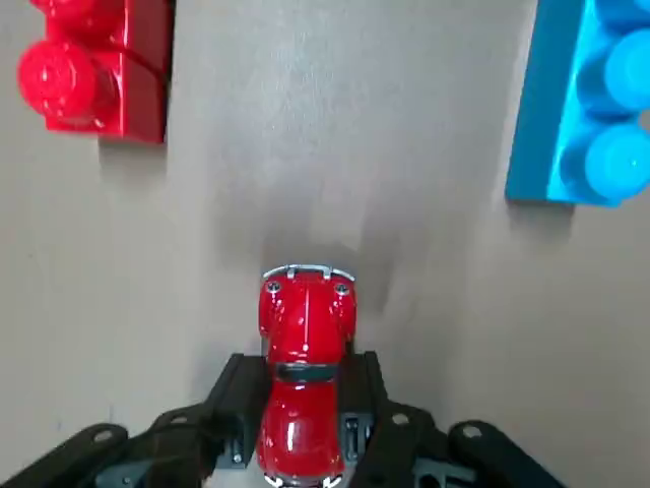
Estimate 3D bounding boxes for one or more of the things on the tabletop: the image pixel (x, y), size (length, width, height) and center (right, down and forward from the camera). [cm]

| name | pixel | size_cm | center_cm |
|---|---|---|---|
| red toy brick | [76, 88] | [3.0, 2.9, 5.6] | [-8.7, -5.8, 15.7] |

